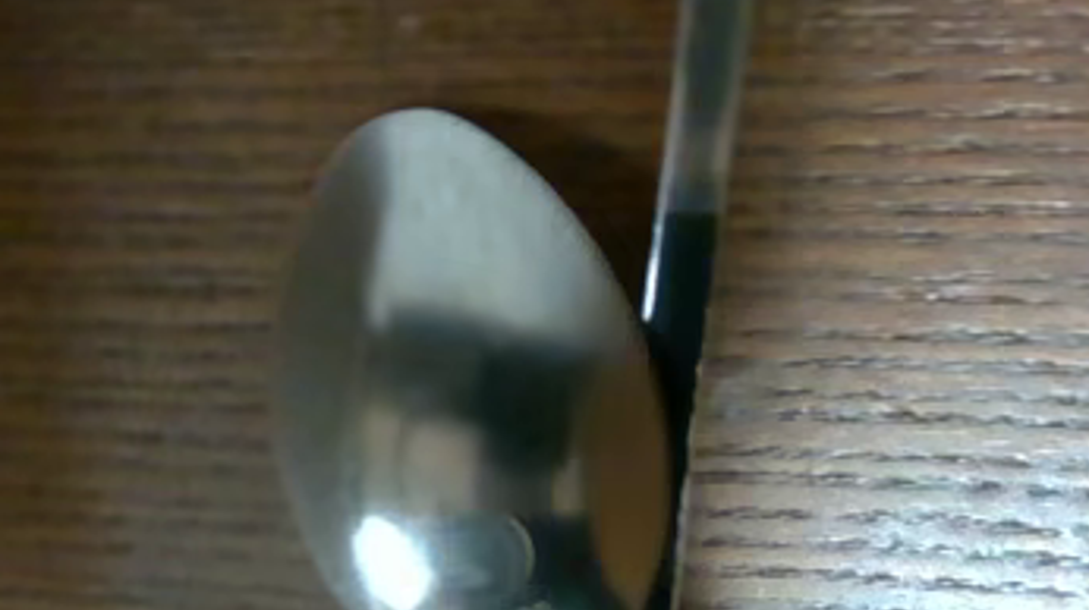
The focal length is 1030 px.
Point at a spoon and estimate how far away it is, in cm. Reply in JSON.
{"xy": [464, 391], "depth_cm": 7.4}
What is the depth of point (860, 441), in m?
0.08
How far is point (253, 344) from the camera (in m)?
0.08
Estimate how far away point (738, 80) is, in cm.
7.0
